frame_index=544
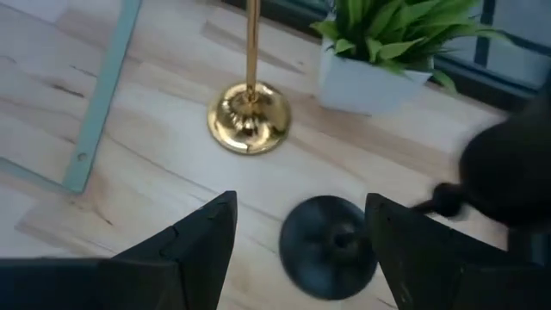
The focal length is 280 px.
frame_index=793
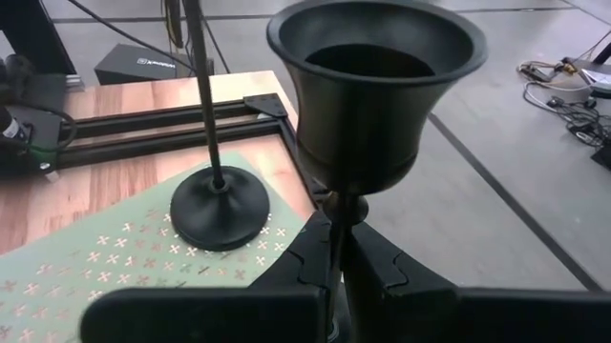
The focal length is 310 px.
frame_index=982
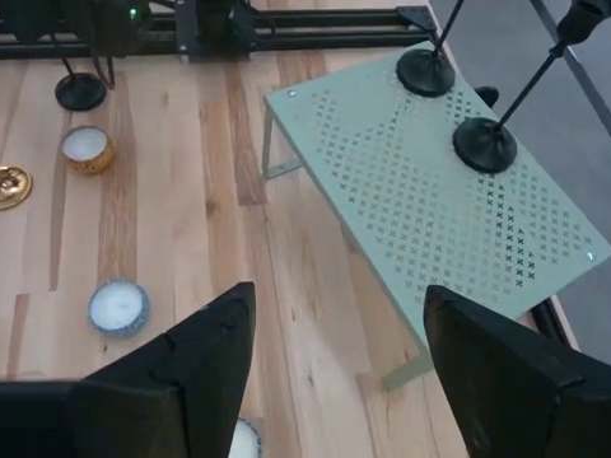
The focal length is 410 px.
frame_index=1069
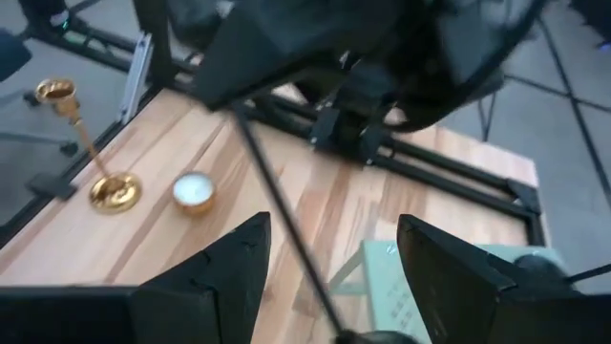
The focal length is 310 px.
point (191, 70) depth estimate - 617 mm
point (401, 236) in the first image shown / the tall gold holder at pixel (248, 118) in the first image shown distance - 154 mm
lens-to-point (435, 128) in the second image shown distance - 2002 mm
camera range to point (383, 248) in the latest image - 311 mm
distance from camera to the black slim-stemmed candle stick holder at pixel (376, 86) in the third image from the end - 61 mm
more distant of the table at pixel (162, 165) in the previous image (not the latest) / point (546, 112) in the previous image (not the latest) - Point (546, 112) in the previous image (not the latest)
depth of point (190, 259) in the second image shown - 199 mm
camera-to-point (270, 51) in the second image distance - 2277 mm
